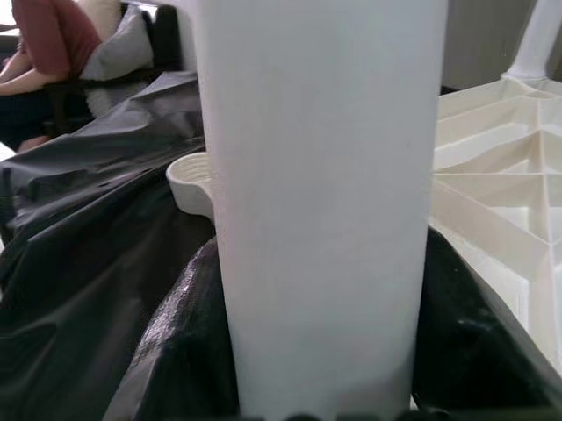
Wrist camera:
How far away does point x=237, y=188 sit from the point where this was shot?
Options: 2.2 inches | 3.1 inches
2.2 inches
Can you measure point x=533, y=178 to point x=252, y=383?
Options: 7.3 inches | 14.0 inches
14.0 inches
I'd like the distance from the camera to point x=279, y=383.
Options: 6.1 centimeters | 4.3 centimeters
6.1 centimeters
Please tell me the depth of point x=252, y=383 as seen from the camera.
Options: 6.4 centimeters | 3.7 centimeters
6.4 centimeters
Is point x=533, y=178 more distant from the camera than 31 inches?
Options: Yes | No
No
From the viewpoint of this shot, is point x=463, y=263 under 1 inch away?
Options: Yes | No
No
